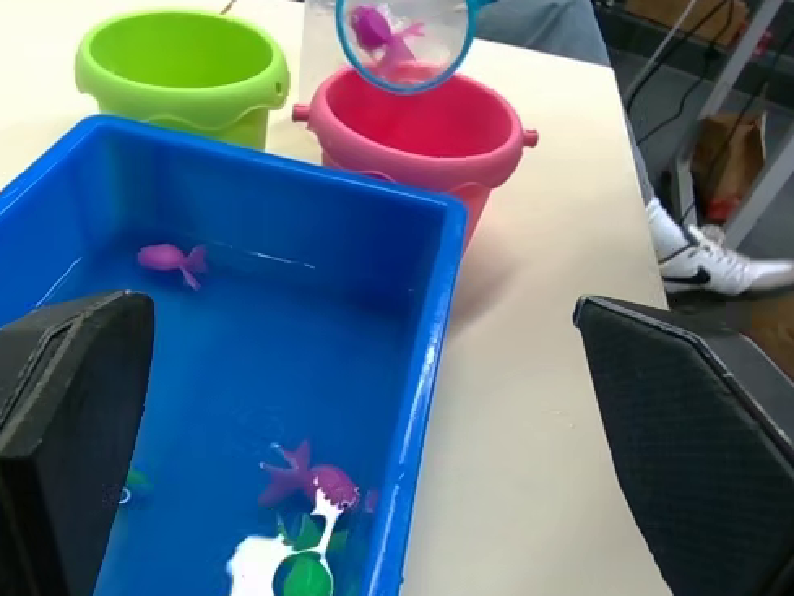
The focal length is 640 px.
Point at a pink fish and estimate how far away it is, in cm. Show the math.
Position in the image: (161, 255)
Edge pixels: (141, 265), (206, 268)
Apparent span = √((206 - 141)² + (268 - 265)²) = 65 px
True span ≈ 3.5 cm
Distance = focal length × true span / apparent span = 640 × 3.5 / 65 = 34.5 cm
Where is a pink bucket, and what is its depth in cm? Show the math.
Position in the image: (453, 137)
Edge pixels: (326, 81), (506, 181)
Apparent span = √((506 - 326)² + (181 - 81)²) = 206 px
True span ≈ 11.6 cm
Distance = focal length × true span / apparent span = 640 × 11.6 / 206 = 36.0 cm
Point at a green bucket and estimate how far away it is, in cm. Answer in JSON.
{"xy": [197, 72], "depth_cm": 41.7}
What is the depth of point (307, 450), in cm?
28.0
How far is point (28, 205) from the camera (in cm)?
28.0
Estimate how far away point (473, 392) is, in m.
0.331
